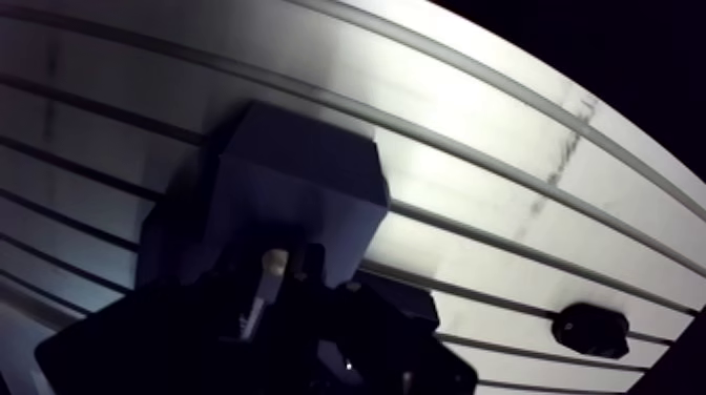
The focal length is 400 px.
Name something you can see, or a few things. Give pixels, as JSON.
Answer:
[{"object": "bolt", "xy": [274, 265]}]

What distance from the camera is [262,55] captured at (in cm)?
21.0

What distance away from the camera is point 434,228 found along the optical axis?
0.877 ft

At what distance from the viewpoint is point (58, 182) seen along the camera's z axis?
242mm

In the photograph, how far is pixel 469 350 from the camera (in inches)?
13.13

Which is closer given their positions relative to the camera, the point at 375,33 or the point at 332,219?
the point at 332,219

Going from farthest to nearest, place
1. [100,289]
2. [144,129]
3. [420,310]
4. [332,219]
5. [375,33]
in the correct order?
[100,289] > [420,310] > [144,129] > [375,33] > [332,219]

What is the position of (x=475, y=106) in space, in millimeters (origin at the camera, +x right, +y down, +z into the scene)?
(76, -61, 227)

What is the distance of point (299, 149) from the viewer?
0.188 m

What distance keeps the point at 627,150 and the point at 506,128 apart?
4.15 inches

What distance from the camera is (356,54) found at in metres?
0.211

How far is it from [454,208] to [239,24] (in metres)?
0.175

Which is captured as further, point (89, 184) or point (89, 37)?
point (89, 184)

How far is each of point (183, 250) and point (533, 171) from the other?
23.2 centimetres

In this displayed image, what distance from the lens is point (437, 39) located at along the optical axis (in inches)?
8.16

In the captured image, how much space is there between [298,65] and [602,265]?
0.286m

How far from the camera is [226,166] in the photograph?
163mm

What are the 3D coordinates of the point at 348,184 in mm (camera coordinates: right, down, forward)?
(0, -11, 178)
